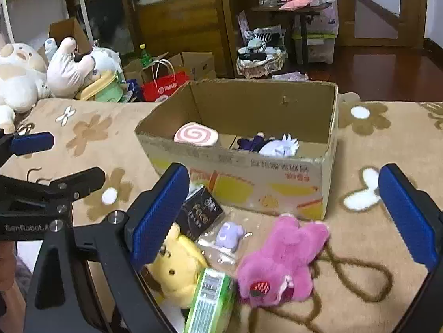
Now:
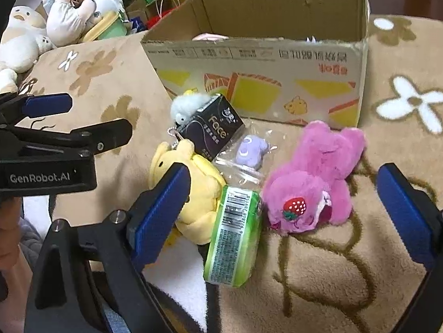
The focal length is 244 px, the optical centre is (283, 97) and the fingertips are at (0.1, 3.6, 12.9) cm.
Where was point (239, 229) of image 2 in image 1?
[213, 301]
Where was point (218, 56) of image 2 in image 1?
[200, 157]
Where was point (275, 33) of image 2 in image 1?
[255, 127]
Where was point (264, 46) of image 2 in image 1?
[238, 155]
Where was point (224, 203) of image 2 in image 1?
[202, 281]
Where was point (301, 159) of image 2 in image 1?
[269, 249]
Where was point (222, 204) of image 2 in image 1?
[201, 281]
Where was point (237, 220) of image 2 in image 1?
[211, 295]
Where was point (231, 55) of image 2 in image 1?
[211, 159]
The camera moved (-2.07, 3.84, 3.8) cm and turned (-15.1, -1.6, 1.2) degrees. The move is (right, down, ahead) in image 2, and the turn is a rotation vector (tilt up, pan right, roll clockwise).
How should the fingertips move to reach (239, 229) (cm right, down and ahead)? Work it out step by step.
Match in image 1: (213, 301)
Lens distortion: too large to triangulate
Estimated depth: about 14.7 cm
Right of the camera: about -3.0 cm
Down from the camera: about 9.0 cm
From the fingertips = (right, down, depth) - fingertips = (-3.0, 9.0, 14.7) - (0.1, 3.6, 12.9) = (-3.1, 5.4, 1.8) cm
If I closed now, would that point be between the fingertips? no
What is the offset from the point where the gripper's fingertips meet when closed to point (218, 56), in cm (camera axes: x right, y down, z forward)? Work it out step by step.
Match in image 1: (200, 157)
Lens distortion: too large to triangulate
Estimated depth: about 22.2 cm
Right of the camera: about -6.2 cm
Down from the camera: about -3.9 cm
From the fingertips = (right, down, depth) - fingertips = (-6.2, -3.9, 22.2) - (0.1, 3.6, 12.9) = (-6.3, -7.5, 9.3) cm
If I closed now, would that point be between the fingertips? no
